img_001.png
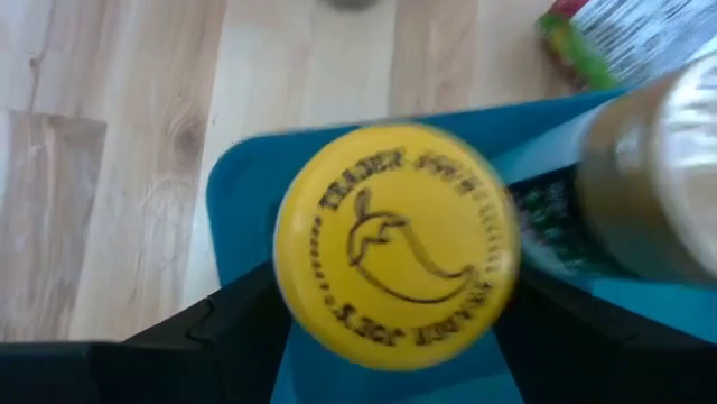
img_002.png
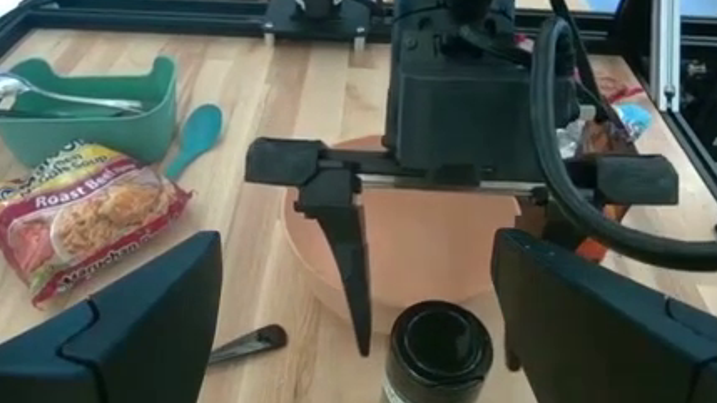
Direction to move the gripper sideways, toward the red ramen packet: left.
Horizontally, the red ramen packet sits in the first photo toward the right.
